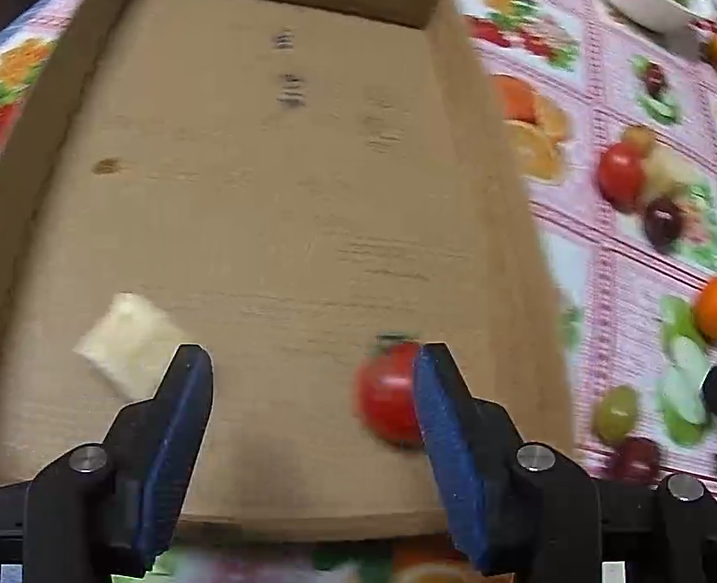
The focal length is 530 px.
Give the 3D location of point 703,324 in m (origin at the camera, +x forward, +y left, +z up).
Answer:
(0.247, -0.192, -0.025)

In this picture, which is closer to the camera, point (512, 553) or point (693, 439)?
point (512, 553)

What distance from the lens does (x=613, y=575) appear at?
0.579 feet

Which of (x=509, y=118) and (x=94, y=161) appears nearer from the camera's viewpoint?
(x=94, y=161)

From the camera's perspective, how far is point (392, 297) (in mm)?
213

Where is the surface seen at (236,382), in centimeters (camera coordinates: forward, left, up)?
(18.0, 4.2, -3.3)

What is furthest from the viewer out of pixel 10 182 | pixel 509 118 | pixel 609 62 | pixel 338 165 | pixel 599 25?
pixel 599 25

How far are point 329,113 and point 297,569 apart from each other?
20.6 centimetres

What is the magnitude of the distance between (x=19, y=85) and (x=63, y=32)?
5.2 centimetres

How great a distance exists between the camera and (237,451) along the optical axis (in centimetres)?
16.9

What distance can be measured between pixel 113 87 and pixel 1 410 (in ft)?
0.540

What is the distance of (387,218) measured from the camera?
0.231 m

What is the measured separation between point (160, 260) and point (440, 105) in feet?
0.583

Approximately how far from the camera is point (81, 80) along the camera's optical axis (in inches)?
8.53

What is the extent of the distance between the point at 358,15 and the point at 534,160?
14.6cm

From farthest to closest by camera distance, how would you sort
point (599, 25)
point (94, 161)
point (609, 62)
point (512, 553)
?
1. point (599, 25)
2. point (609, 62)
3. point (94, 161)
4. point (512, 553)

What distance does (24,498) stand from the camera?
7.1 centimetres

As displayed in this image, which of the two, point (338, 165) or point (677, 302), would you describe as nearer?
point (338, 165)

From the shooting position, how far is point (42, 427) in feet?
0.502

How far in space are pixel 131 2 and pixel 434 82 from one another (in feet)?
0.627

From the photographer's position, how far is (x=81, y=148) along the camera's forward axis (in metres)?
0.206

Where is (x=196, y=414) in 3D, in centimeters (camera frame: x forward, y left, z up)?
(10.4, 3.3, -2.6)

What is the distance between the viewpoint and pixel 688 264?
10.93 inches
